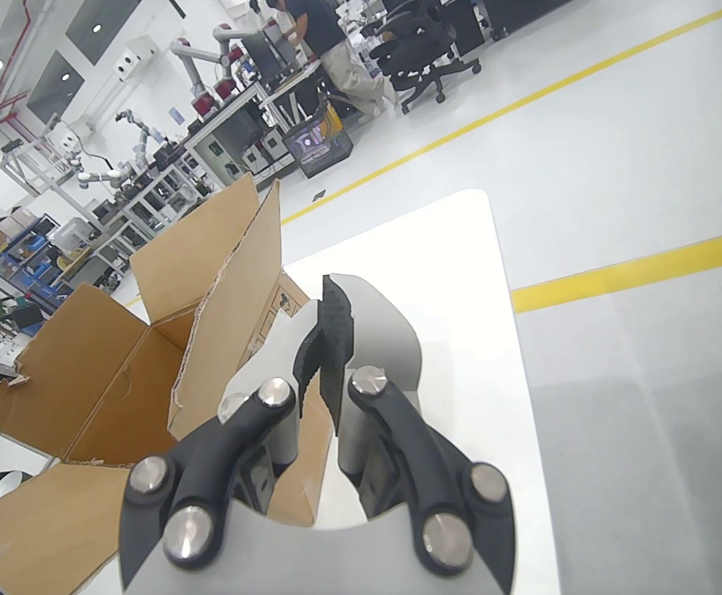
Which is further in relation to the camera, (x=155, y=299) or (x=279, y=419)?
(x=155, y=299)

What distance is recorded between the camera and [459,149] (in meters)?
2.078

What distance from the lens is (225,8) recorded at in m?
4.272

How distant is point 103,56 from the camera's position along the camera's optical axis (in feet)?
15.241

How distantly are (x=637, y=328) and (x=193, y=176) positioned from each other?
4.784 metres

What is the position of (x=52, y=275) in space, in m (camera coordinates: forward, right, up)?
(3.515, -3.552, 0.256)

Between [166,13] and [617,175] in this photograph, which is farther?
[166,13]

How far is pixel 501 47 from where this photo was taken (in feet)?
9.277

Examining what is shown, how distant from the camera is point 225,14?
4.295 meters

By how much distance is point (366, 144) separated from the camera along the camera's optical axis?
2954 millimetres

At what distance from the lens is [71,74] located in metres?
4.788

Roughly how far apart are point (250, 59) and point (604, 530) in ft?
13.512

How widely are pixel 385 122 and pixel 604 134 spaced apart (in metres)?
1.948

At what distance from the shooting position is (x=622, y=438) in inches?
31.11

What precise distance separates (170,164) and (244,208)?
4441 mm

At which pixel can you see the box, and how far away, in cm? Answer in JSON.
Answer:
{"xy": [95, 366], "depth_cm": 44.9}

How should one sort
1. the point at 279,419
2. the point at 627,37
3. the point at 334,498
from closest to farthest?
1. the point at 279,419
2. the point at 334,498
3. the point at 627,37

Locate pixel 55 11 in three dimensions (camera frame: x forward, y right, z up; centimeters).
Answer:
(412.6, -431.7, 410.8)
